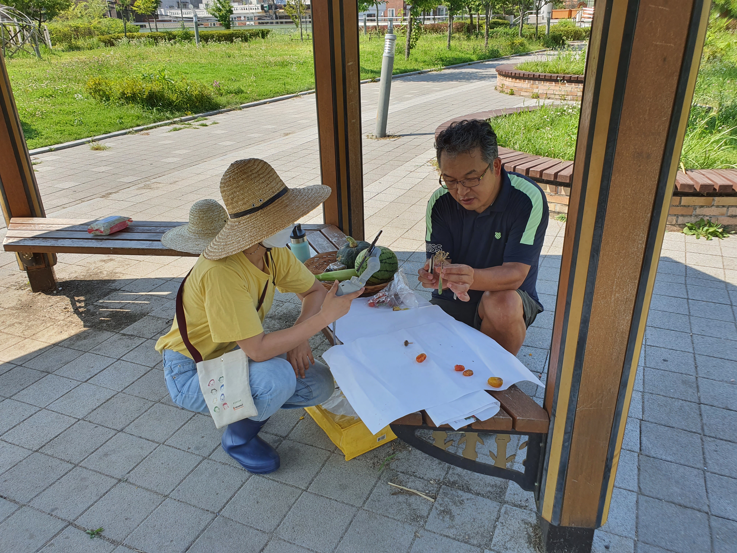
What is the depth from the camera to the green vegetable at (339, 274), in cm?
218.3
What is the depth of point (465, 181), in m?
1.731
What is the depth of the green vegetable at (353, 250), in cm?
232.1
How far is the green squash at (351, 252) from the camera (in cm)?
232.1
